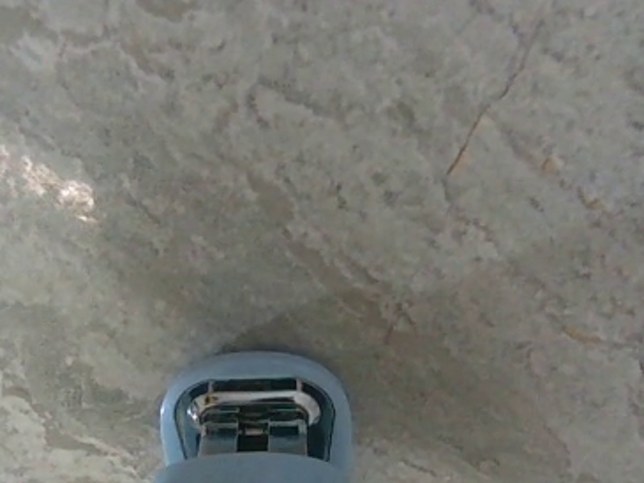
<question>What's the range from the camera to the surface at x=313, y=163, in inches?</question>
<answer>3.5 inches</answer>
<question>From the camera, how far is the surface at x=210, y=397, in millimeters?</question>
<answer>97 millimeters</answer>
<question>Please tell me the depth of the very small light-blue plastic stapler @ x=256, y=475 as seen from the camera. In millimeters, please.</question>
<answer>80 millimeters</answer>
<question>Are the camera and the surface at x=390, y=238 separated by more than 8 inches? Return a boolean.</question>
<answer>false</answer>
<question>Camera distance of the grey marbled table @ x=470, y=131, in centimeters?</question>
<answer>9.0 centimeters</answer>
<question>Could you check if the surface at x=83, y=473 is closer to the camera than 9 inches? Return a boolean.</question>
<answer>true</answer>
